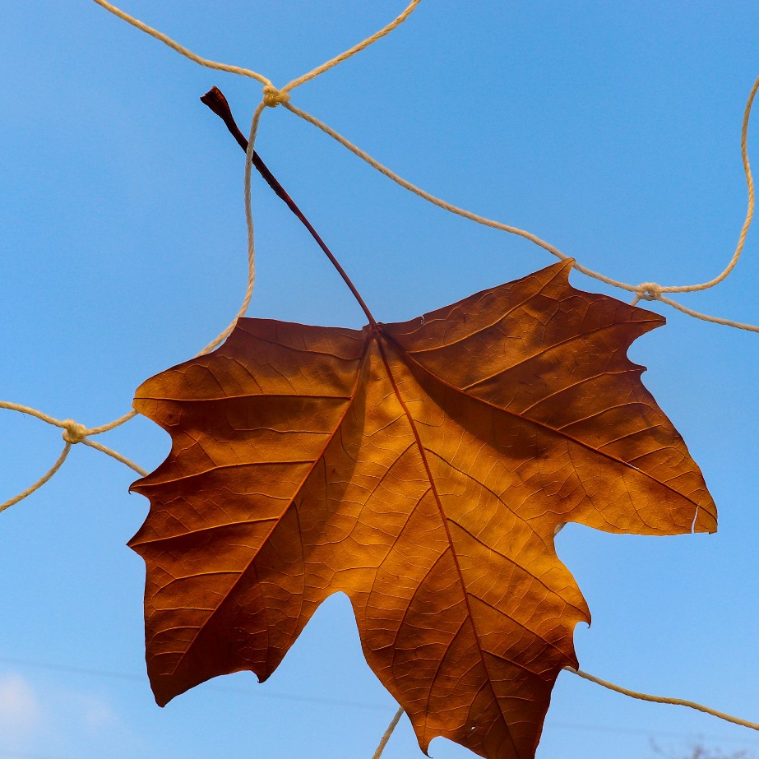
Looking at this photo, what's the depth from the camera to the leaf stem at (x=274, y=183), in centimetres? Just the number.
37.0
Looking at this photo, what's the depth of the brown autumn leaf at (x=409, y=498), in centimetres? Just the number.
37.5
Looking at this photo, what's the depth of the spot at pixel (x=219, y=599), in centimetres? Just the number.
35.7
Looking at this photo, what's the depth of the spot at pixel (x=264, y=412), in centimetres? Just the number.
36.4
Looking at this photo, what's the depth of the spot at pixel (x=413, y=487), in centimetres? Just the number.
37.6
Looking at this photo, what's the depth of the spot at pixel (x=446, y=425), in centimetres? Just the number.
38.0
